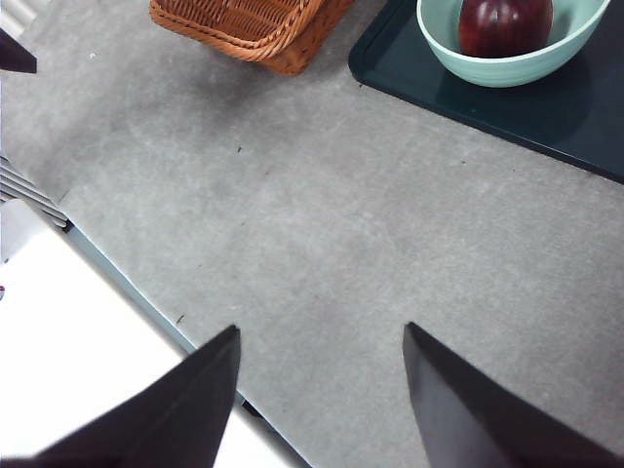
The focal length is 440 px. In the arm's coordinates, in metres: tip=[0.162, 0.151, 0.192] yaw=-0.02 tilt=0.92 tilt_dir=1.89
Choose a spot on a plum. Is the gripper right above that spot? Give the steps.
Plum: pixel (506, 24)
Going straight down, the gripper lands at: (434, 404)
Offset right in the picture: about 0.083 m
Offset up in the picture: about 0.224 m
Picture right, in the arm's axes = (cos(yaw), sin(yaw)) = (cos(-0.02), sin(-0.02)) = (1.000, -0.020)
Picture up, in the arm's axes = (-sin(yaw), cos(yaw)) = (0.020, 1.000)
Move = offset right * picture right + offset up * picture up = 0.083 * (1.000, -0.020) + 0.224 * (0.020, 1.000) = (0.087, 0.222) m
New position = tip + move = (0.162, 0.151) + (0.087, 0.222) = (0.249, 0.373) m
Length of the move = sqrt(0.087^2 + 0.222^2) = 0.238 m
Lined up (within 0.02 m)? 0.238 >= 0.02, so no
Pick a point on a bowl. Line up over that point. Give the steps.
Bowl: pixel (546, 59)
Going straight down, the gripper lands at: (434, 404)
Offset right in the picture: about 0.099 m
Offset up in the picture: about 0.190 m
Picture right, in the arm's axes = (cos(yaw), sin(yaw)) = (cos(-0.02), sin(-0.02)) = (1.000, -0.020)
Picture up, in the arm's axes = (-sin(yaw), cos(yaw)) = (0.020, 1.000)
Move = offset right * picture right + offset up * picture up = 0.099 * (1.000, -0.020) + 0.190 * (0.020, 1.000) = (0.103, 0.188) m
New position = tip + move = (0.162, 0.151) + (0.103, 0.188) = (0.265, 0.339) m
Length of the move = sqrt(0.103^2 + 0.188^2) = 0.214 m
Already lined up (within 0.02 m)? 0.214 >= 0.02, so no
